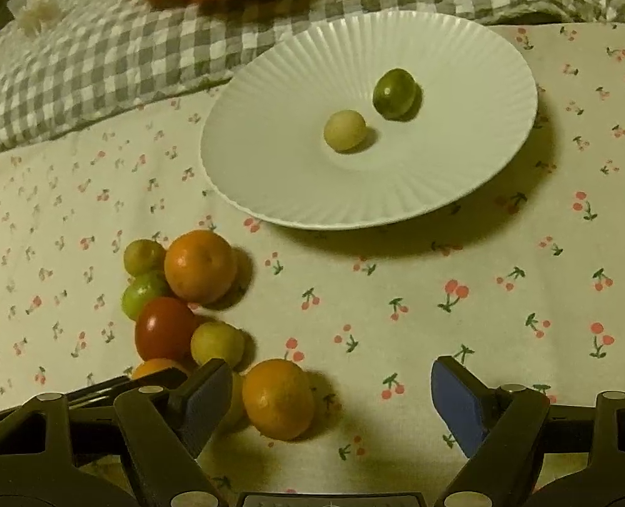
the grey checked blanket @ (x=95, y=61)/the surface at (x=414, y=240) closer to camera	surface at (x=414, y=240)
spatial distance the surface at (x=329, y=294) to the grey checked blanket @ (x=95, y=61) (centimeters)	36.7
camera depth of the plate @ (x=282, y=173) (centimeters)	28.1
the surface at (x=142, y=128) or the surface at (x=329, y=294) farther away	surface at (x=142, y=128)
